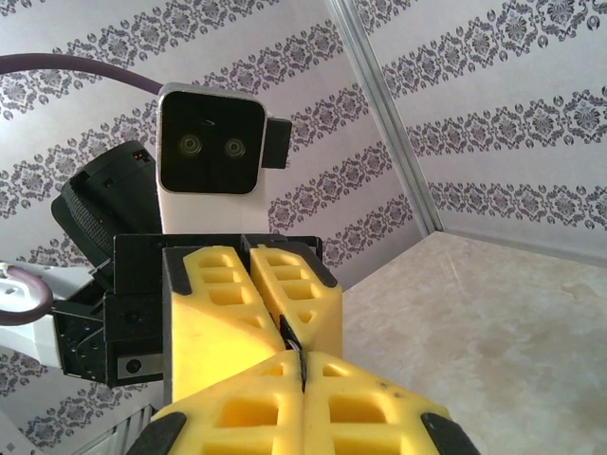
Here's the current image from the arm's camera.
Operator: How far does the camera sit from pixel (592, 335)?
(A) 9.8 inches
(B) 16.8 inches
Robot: B
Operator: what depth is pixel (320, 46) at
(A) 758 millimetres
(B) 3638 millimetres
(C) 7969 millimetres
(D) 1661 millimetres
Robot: A
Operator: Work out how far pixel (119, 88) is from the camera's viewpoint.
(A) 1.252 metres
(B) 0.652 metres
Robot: B
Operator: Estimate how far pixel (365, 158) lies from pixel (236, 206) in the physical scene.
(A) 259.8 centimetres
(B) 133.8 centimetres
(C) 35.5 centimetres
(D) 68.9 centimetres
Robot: D
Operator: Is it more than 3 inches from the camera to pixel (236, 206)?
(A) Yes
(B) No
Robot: A
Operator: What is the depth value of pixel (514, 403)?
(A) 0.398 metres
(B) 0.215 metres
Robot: A
